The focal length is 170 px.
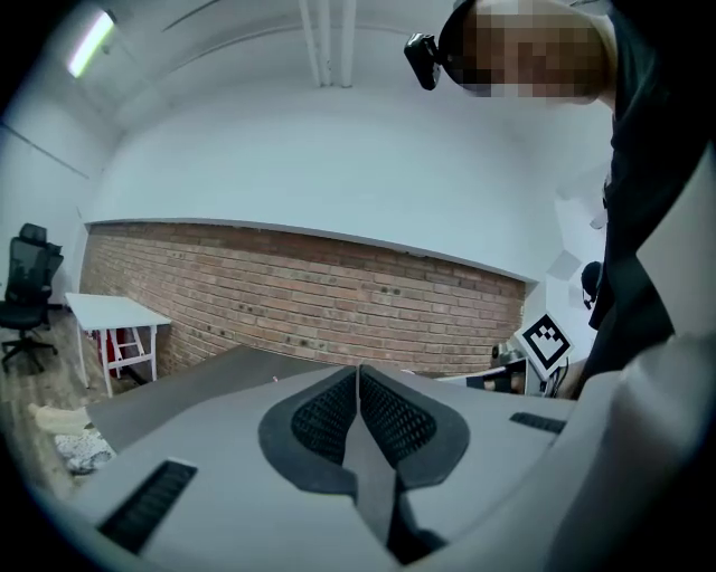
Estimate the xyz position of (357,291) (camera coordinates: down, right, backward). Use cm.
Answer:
(4.3, -0.9, -94.1)

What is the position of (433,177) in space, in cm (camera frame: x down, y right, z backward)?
(-65.7, 45.8, -89.4)

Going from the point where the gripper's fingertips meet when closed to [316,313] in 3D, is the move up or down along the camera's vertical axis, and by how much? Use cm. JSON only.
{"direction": "down", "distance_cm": 11.2}

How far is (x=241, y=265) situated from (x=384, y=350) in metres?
0.986

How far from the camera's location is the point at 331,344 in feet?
2.938

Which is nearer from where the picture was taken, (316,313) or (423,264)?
(316,313)

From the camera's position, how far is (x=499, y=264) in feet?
2.933

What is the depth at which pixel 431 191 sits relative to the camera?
2.902ft

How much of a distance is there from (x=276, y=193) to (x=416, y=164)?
0.850m

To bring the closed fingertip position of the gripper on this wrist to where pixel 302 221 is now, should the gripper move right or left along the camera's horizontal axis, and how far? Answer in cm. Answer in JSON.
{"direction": "left", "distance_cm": 29.7}

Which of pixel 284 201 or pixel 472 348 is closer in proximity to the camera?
pixel 284 201

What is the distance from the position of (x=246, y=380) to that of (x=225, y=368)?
0.129m

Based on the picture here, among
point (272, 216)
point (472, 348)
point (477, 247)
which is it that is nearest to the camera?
point (272, 216)

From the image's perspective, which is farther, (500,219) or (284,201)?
(500,219)

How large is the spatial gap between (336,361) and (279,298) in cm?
47.5

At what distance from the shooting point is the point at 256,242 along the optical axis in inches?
36.36

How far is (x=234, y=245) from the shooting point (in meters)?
0.911

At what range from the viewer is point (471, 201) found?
0.905m

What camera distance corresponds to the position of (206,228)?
905 millimetres

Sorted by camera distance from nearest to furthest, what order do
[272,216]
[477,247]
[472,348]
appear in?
1. [272,216]
2. [477,247]
3. [472,348]

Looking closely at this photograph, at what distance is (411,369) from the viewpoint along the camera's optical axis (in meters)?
0.912

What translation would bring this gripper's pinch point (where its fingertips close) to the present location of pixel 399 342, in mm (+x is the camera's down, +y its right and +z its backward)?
(286, 227, -817)

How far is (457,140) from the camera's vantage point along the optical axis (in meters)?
0.937

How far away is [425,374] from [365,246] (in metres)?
0.832

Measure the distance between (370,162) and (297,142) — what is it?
1.662 feet

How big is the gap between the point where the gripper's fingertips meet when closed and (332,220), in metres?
0.823

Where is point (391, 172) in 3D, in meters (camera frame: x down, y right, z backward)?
(-0.648, 0.186, -0.876)
